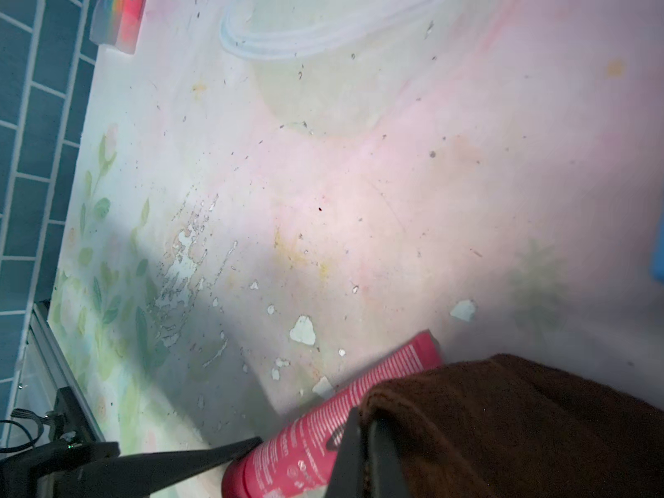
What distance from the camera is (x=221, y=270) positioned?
0.237 metres

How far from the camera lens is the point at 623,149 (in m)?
0.099

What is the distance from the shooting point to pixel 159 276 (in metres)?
0.293

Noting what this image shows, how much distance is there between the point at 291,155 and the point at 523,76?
0.140m

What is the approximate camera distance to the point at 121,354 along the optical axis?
331 mm

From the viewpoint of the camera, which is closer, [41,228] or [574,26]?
[574,26]

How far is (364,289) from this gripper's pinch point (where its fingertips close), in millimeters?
74

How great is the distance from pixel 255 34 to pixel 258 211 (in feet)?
0.448

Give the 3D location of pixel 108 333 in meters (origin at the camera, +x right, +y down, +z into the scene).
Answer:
(-0.262, 0.093, 0.355)

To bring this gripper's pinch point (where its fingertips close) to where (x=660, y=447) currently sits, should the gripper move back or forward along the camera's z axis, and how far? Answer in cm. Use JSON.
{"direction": "back", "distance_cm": 1.8}

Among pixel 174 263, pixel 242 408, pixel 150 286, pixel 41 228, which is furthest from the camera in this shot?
pixel 41 228

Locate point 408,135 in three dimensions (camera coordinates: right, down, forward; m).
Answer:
(0.043, -0.058, 0.152)

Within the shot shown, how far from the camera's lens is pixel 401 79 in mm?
158

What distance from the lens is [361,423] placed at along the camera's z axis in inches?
3.21

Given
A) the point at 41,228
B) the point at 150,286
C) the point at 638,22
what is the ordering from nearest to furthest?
the point at 638,22 < the point at 150,286 < the point at 41,228

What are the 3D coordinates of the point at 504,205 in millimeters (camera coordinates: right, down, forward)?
(79, -18, 121)

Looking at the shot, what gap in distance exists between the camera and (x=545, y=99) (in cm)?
11.6

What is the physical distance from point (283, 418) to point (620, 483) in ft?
0.555

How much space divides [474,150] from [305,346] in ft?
0.469

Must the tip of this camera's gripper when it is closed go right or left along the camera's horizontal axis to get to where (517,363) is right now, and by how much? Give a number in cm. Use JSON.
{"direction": "right", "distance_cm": 6.8}

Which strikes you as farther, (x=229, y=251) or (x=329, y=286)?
(x=229, y=251)

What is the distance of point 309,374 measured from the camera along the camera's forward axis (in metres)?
0.178

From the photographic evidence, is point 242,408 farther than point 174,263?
No

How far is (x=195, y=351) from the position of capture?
251 millimetres

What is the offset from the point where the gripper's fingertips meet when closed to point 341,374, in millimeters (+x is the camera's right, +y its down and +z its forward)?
(-3, 16, 71)

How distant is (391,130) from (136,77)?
35.1cm

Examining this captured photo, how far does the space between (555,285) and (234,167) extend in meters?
0.226
